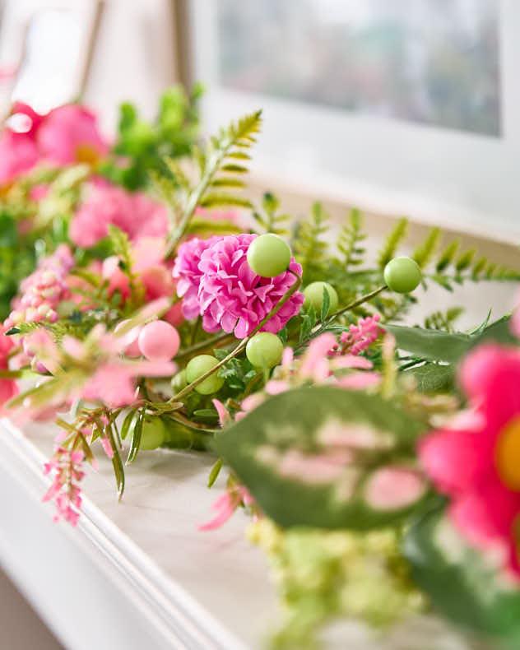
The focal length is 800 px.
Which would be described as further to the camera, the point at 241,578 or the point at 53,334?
the point at 53,334

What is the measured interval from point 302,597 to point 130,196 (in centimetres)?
65

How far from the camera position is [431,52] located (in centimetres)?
77

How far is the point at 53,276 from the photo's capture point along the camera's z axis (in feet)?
1.83

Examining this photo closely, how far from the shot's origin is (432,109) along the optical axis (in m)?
0.79

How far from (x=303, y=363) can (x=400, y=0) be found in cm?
56

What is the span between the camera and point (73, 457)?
0.43 meters

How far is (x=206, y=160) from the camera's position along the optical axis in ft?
1.95

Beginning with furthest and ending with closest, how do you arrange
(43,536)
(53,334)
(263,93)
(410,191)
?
(263,93) > (410,191) > (43,536) > (53,334)

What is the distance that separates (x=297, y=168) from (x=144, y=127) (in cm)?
19

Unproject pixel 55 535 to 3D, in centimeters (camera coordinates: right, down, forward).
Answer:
(-14, 14, 53)

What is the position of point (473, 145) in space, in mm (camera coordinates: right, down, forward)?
(197, -166, 734)

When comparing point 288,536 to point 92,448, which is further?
point 92,448

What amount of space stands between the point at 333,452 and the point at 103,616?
0.82ft

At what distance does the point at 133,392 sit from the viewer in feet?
1.51

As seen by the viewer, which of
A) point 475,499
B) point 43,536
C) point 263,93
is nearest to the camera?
point 475,499

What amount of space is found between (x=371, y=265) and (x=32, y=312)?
417 mm

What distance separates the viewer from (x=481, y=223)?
2.32 ft

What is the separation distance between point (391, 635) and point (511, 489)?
89mm

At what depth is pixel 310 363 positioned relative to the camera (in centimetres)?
32

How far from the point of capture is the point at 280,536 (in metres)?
0.29

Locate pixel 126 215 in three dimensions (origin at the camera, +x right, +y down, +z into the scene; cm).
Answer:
(-13, -11, 78)
